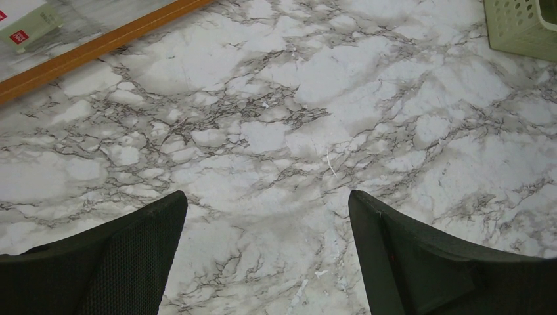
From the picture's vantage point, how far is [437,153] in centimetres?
43.4

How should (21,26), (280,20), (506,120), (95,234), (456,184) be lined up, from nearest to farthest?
(95,234)
(21,26)
(280,20)
(456,184)
(506,120)

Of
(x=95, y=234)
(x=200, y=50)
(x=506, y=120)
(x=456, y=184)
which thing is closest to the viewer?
(x=95, y=234)

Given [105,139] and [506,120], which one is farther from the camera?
[506,120]

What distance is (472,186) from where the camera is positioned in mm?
443

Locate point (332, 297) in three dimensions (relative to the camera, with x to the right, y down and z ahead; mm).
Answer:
(63, 170, 352)

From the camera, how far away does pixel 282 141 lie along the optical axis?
14.43 inches

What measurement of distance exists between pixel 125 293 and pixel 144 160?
0.254m

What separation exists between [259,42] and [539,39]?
464 millimetres

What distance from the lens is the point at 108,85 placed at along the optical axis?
31.9cm

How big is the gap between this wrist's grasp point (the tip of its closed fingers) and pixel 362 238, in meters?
0.052

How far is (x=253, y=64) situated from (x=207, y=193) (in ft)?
0.580

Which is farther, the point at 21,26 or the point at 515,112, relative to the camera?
the point at 515,112

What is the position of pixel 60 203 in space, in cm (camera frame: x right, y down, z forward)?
(-22.6, 4.4, 28.8)

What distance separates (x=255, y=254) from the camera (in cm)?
33.5

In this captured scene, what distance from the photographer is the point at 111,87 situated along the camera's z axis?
0.320 m

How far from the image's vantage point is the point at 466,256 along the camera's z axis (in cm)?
6.4

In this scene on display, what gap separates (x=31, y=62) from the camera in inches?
11.76

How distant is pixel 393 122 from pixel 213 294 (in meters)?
0.334

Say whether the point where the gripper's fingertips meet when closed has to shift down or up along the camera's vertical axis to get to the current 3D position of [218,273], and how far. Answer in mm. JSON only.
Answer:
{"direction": "down", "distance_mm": 109}

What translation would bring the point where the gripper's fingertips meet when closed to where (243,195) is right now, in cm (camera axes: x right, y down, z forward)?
(-3.8, 2.2, 19.2)

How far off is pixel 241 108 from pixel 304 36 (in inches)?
5.69

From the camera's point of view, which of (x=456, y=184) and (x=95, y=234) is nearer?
(x=95, y=234)

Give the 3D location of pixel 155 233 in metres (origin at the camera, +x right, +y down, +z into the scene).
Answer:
(-0.049, 0.028, 0.111)

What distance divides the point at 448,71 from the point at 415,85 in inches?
3.06

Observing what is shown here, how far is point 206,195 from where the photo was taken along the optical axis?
1.082 ft

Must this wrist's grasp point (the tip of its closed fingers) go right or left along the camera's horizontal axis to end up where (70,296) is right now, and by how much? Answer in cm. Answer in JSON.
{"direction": "left", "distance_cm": 4.2}
